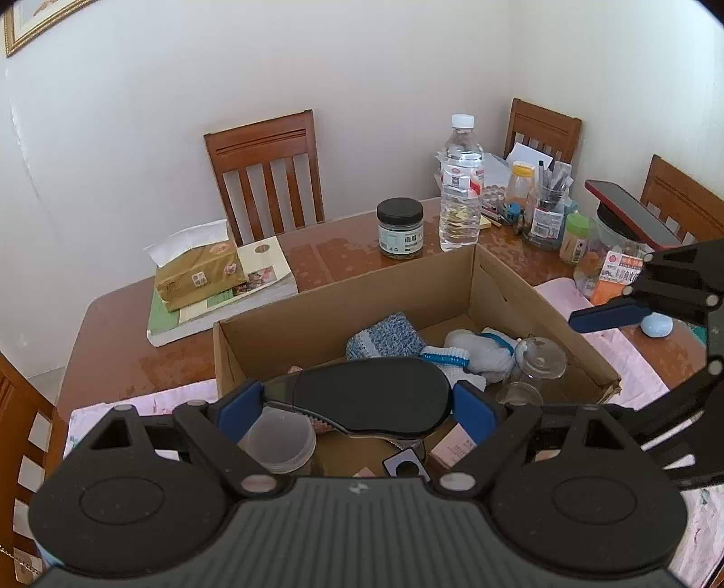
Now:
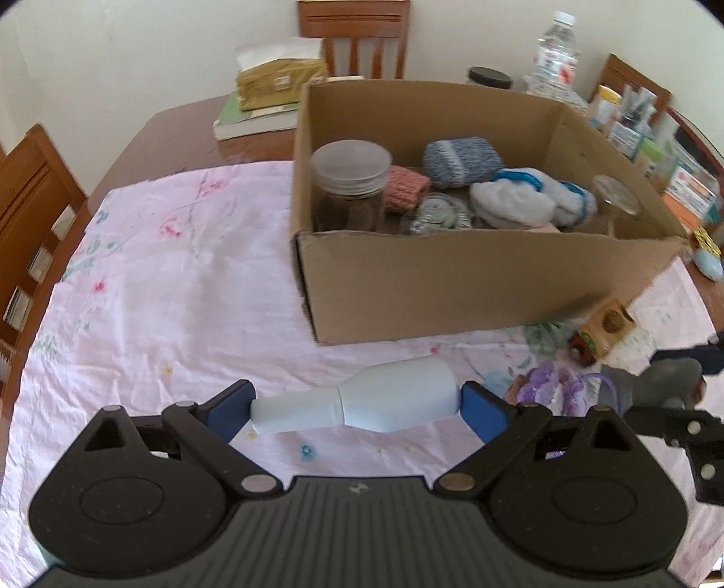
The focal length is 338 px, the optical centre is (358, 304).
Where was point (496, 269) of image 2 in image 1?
hidden
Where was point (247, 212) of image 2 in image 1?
hidden
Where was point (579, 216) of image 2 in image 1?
[510, 370]
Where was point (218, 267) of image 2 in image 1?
hidden
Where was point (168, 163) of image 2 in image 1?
[117, 379]
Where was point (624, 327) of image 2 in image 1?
hidden
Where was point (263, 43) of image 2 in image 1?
[171, 235]
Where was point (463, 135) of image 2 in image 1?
[380, 316]
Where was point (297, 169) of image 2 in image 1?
hidden
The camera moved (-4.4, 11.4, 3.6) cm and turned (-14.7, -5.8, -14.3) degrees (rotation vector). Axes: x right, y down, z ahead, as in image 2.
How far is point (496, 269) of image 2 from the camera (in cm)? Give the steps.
Same point in image 1: hidden, so can't triangulate
Depth by eye ≈ 16.9 cm
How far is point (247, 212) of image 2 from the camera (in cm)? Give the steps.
Same point in image 1: hidden, so can't triangulate
Depth by eye ≈ 30.8 cm
